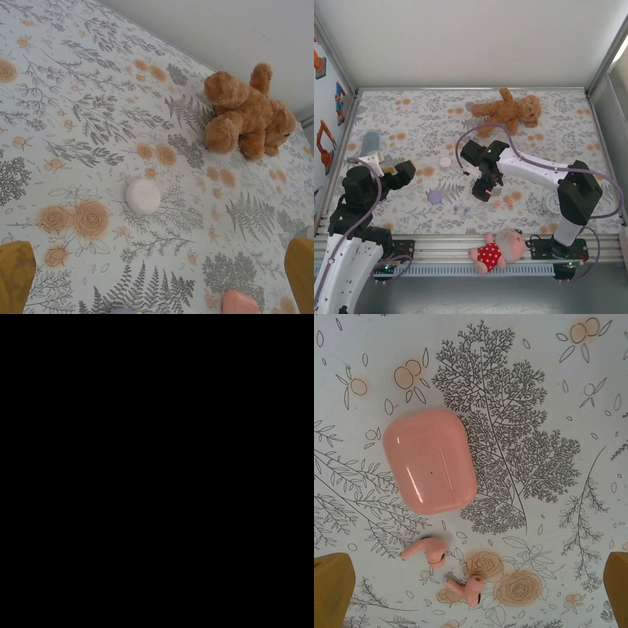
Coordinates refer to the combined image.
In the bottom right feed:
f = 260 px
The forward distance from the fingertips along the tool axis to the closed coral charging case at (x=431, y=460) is 0.057 m.
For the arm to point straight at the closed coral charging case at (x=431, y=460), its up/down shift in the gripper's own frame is 0.017 m up.
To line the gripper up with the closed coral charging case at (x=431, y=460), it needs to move 0.025 m to the left.
